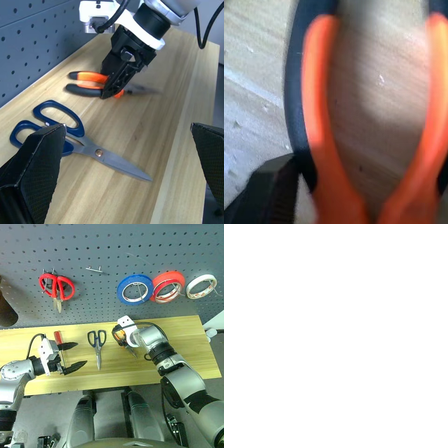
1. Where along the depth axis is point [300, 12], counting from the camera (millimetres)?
Its depth is about 95 millimeters.
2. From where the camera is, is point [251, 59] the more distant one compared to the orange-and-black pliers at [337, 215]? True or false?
True
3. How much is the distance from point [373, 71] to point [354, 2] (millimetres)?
It's about 24 millimeters.
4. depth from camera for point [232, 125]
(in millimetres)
It's 113 millimeters away.
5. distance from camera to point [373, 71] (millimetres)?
Looks like 106 millimeters.
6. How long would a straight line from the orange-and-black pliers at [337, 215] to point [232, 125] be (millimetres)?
Straight line: 51 millimeters.
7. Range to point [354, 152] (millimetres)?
That's 107 millimeters.
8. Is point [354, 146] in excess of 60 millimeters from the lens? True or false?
True
